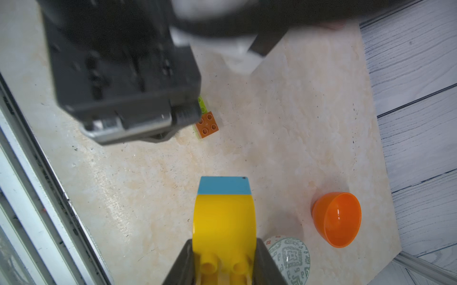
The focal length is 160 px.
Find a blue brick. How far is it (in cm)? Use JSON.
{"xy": [224, 185], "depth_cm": 9.4}
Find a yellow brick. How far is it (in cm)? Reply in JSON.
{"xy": [224, 217], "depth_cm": 7.9}
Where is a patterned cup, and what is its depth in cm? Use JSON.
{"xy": [289, 259], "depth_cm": 30.6}
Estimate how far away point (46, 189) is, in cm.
22.1
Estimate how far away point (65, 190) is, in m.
0.229
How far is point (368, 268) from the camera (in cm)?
45.4
